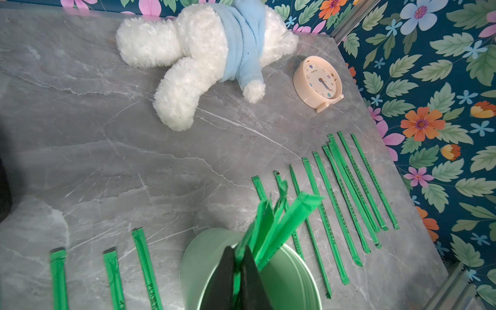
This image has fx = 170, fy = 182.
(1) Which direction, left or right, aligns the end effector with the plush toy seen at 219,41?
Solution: left
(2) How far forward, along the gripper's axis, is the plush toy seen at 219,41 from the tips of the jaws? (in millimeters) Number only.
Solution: 244
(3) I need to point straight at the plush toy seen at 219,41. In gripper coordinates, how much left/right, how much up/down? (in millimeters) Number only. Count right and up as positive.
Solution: -30, 114
